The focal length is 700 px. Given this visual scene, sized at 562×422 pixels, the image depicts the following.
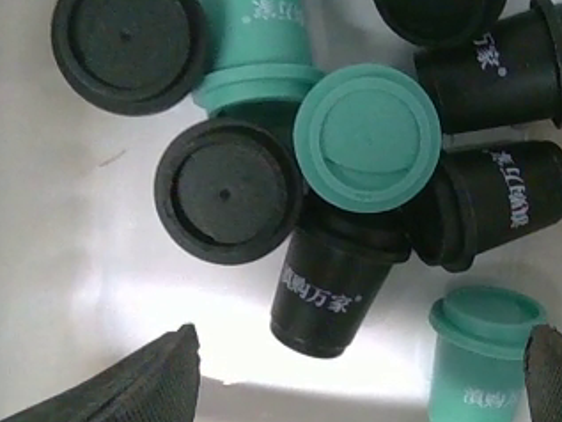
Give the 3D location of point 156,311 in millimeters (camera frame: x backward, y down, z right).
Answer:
(-223, 32, -38)

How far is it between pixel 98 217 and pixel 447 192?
4.08 inches

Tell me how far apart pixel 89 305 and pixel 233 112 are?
0.081 m

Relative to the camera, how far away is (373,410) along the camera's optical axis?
8.70 inches

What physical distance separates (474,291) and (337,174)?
6.5 cm

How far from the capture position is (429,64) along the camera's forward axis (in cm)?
18.6

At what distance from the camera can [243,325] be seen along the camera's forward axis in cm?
22.1

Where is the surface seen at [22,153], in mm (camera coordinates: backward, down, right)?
(-179, -14, -62)

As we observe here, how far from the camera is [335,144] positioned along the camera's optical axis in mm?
173

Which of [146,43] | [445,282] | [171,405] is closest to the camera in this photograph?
[171,405]

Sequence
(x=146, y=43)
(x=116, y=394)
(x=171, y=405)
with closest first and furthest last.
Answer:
(x=116, y=394) < (x=171, y=405) < (x=146, y=43)

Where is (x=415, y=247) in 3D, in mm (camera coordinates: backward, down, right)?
(-196, 10, 38)

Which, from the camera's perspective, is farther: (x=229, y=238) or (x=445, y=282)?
(x=445, y=282)

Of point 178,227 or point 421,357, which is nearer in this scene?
point 178,227

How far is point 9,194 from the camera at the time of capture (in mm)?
174

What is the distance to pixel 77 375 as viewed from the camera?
0.711 feet

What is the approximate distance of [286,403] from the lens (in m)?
0.222

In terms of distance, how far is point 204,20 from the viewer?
0.176 metres

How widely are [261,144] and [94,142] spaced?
2.41 inches

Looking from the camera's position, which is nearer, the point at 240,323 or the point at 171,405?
the point at 171,405

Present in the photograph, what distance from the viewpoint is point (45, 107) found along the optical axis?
0.613 feet

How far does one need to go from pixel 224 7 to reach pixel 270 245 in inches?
2.41

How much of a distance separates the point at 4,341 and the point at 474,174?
125 mm
